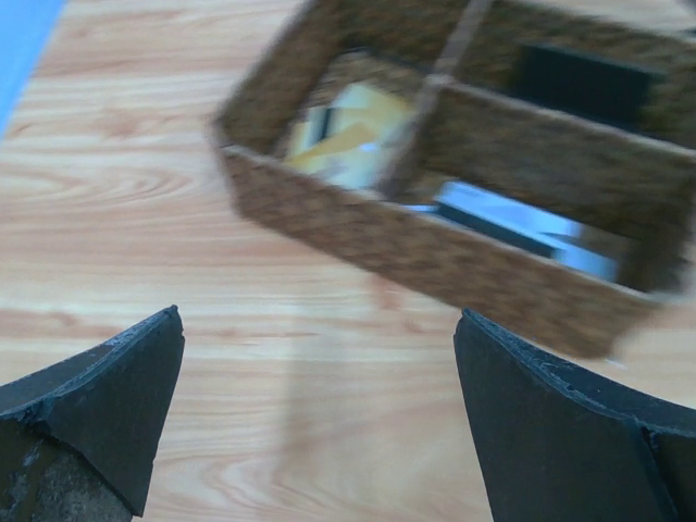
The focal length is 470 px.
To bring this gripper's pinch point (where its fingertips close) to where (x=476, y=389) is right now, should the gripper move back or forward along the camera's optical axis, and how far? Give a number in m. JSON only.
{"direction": "back", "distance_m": 0.019}

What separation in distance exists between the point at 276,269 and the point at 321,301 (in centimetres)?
3.9

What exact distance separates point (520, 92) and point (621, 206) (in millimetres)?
116

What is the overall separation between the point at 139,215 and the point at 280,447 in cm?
19.5

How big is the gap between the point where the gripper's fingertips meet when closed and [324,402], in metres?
0.14

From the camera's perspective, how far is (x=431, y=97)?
275 mm

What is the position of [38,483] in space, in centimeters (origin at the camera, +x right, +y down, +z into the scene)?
(-4.8, 3.5, 6.9)

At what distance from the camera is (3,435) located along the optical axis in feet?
0.20

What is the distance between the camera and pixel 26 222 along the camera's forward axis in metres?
0.34

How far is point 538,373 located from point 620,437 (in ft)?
0.09

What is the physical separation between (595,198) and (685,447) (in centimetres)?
27.3

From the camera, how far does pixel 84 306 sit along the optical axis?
0.30 metres

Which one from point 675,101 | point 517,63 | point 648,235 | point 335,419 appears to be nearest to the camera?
point 335,419

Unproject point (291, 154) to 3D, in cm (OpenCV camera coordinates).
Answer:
(-4.2, -7.9, 34.9)

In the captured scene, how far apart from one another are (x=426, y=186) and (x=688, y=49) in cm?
17.4

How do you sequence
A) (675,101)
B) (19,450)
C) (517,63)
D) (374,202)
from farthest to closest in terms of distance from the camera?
(517,63), (675,101), (374,202), (19,450)

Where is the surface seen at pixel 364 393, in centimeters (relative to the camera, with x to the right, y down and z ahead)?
(0.9, 7.6, 27.1)

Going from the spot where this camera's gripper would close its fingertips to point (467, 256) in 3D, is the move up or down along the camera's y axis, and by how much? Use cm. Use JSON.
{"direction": "up", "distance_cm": 2.1}

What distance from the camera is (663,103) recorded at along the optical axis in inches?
12.77

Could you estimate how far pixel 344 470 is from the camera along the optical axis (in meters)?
0.25

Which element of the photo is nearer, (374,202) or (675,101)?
(374,202)

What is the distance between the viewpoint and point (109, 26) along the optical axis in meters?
0.44

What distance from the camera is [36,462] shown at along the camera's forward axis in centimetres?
6.9

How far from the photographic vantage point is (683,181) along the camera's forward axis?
0.26 m

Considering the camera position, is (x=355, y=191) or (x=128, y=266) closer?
(x=355, y=191)

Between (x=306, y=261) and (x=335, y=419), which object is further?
(x=306, y=261)

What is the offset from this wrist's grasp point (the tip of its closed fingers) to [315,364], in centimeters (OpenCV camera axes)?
(-1.0, 4.3, 13.1)
